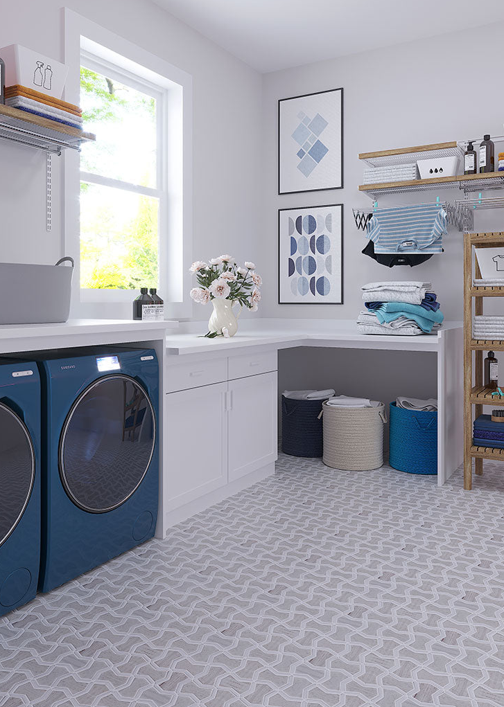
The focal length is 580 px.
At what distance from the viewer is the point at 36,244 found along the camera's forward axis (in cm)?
252

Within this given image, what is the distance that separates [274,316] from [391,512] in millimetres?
1921

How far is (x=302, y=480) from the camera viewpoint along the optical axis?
323cm

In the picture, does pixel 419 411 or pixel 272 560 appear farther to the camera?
pixel 419 411

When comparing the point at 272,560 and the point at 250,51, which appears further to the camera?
the point at 250,51

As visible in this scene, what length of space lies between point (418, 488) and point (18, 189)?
242 cm

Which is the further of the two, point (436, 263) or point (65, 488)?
point (436, 263)

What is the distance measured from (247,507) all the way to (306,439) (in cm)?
102

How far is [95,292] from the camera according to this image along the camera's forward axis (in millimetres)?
2941

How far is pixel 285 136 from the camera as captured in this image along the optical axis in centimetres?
412

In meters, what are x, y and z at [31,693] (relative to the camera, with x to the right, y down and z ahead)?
(-0.54, 0.84, 1.43)

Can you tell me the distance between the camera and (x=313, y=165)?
4.02 m

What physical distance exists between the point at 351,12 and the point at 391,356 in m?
2.06

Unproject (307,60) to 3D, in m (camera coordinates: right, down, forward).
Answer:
(0.38, -2.00, 3.96)

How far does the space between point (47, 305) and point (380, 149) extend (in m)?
2.59

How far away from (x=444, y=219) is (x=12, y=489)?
272 cm

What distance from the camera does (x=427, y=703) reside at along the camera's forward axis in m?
1.39

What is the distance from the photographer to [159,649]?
1.61 metres

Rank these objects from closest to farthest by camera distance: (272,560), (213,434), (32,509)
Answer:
(32,509), (272,560), (213,434)

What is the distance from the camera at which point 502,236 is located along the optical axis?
9.63ft

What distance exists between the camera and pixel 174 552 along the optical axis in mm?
2256

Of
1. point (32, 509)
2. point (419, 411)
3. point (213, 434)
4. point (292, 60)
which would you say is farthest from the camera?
point (292, 60)

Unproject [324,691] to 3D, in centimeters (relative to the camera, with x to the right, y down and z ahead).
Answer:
(18, 84, 144)
